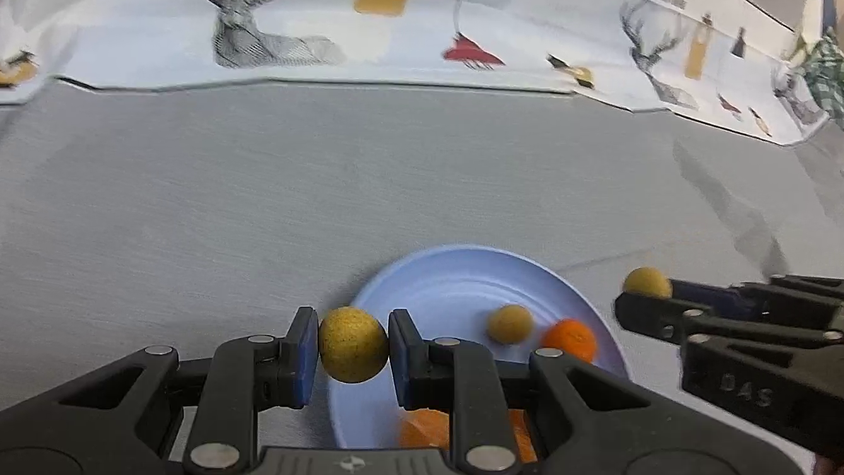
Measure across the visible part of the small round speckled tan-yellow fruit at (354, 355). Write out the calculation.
Actual size: about 2.3 cm
Edge pixels: (354, 307), (354, 383)
Apparent size = 383 - 307 = 76 px
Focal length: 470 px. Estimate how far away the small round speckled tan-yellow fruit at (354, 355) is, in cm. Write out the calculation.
Depth = focal length * actual size / apparent size = 470 * 2.3 / 76 = 14.2 cm
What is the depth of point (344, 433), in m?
0.209
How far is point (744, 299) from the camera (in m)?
0.153
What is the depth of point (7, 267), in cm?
22.8
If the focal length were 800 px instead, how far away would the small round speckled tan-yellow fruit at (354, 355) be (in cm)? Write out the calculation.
Depth = focal length * actual size / apparent size = 800 * 2.3 / 76 = 24.2 cm
